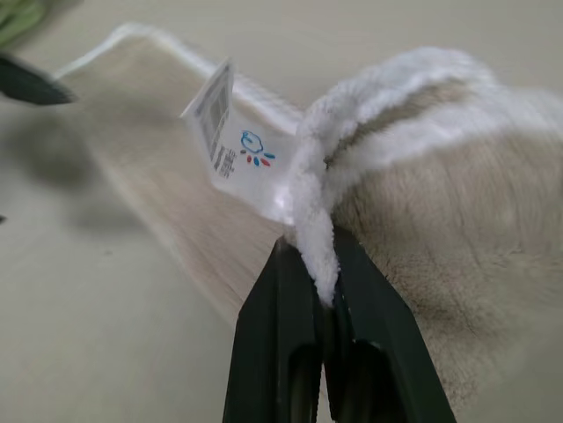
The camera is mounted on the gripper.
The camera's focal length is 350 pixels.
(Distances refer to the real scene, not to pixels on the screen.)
(1) Tell me how far it is between the spot at <420, 337> and the spot at <255, 322>. Round it.
Solution: 1 inch
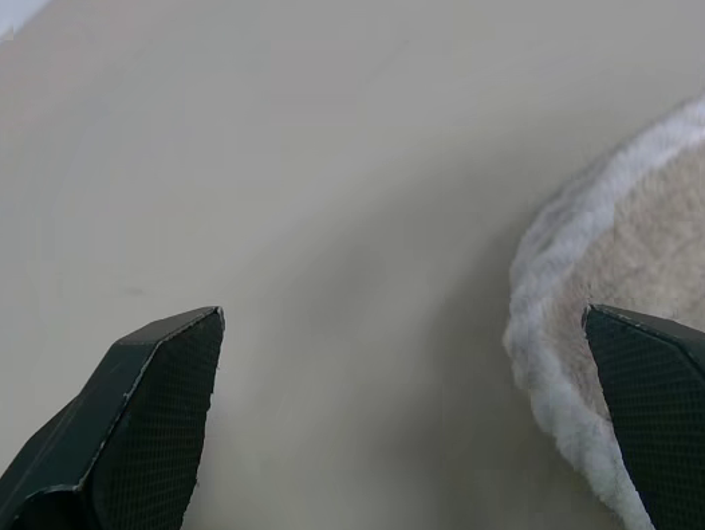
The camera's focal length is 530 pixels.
(2) Tell me how far it is between the spot at <638, 397> and the spot at <693, 274>. Round it.
Solution: 2 inches
